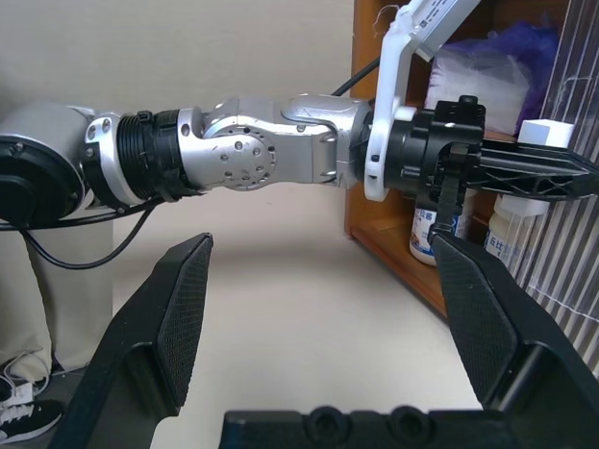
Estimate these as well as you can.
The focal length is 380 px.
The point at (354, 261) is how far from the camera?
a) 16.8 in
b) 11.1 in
a)
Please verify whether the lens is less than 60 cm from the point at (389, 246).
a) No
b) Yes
b)
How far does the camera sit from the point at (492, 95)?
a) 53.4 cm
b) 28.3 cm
b)
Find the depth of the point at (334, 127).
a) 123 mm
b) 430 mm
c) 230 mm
c)
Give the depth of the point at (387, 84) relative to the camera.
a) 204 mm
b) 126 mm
a)
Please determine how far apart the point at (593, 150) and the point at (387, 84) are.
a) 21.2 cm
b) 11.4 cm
b)
